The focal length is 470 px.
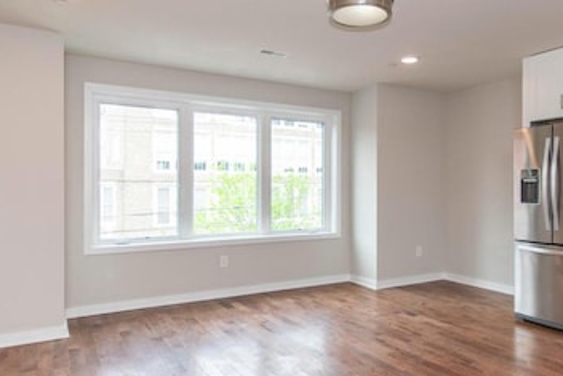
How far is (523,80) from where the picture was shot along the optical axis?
429cm

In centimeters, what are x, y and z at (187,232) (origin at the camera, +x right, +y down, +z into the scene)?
(-99, 49, 544)

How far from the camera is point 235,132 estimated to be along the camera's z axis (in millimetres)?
5688

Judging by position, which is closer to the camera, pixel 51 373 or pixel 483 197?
pixel 51 373

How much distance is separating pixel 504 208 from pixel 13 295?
4894 millimetres

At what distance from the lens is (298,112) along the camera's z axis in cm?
594

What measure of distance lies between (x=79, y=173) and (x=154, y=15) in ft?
6.46

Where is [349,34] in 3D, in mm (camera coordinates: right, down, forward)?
(585, -1285, 3923)

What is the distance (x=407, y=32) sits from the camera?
3779 mm

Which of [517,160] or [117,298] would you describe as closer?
[517,160]

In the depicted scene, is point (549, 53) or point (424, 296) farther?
point (424, 296)

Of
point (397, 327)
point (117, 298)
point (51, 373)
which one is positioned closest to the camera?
point (51, 373)

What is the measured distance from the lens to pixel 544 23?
3.38 meters

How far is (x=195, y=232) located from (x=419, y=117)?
311 centimetres

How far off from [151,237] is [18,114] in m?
1.76

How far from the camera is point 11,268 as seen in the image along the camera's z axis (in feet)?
13.5

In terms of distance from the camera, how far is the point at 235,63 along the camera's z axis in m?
4.98

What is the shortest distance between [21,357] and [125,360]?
0.80 metres

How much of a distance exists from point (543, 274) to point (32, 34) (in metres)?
4.72

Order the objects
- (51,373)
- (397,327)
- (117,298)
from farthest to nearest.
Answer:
(117,298) → (397,327) → (51,373)

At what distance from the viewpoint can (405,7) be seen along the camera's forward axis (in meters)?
3.25

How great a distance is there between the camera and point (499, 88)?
5.31m

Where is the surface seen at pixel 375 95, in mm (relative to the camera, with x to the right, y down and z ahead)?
(1168, -1141, 5709)
